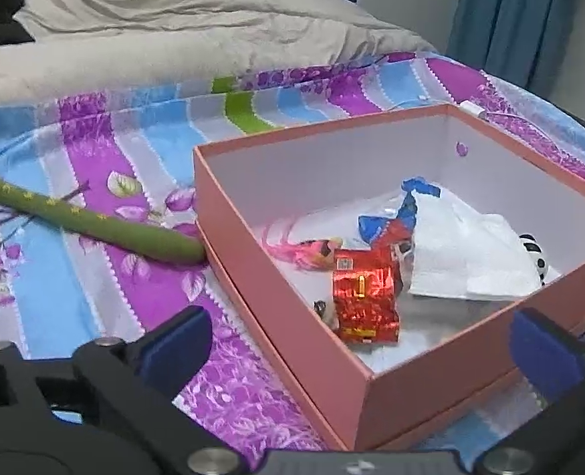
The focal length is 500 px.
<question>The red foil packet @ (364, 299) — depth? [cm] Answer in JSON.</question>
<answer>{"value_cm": 44.0}</answer>
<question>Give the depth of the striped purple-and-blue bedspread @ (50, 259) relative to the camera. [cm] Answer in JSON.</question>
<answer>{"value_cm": 50.2}</answer>
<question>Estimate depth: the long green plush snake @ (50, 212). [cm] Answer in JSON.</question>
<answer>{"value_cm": 53.4}</answer>
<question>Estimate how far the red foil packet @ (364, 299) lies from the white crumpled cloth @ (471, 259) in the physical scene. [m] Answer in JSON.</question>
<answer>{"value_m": 0.101}</answer>
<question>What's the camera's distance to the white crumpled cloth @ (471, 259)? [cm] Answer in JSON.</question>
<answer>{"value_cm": 42.2}</answer>
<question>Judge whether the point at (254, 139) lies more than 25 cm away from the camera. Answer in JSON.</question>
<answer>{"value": true}</answer>
